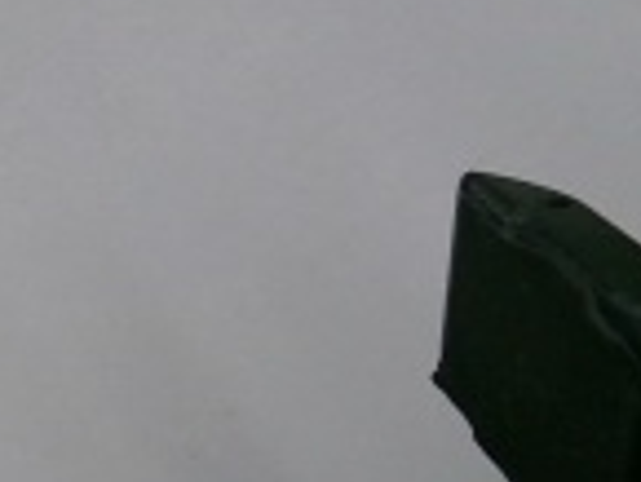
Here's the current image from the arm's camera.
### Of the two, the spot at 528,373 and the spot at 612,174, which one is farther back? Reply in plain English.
Checking the spot at 528,373 against the spot at 612,174, the farther from the camera turns out to be the spot at 612,174.

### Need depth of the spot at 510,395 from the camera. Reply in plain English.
The spot at 510,395 sits 9.4 cm from the camera.

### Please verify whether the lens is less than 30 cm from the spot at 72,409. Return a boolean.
True

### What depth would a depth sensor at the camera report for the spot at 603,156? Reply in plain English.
The camera's distance to the spot at 603,156 comes out to 27.4 cm.

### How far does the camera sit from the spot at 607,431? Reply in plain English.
In this image, the depth of the spot at 607,431 is roughly 8.1 cm.

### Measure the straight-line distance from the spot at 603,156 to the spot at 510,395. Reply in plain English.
A straight line from the spot at 603,156 to the spot at 510,395 would be 19.2 cm long.

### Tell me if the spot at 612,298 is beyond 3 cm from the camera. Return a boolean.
True

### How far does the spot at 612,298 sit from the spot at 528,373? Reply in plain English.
The straight-line distance between the spot at 528,373 and the spot at 612,298 is 1.3 cm.

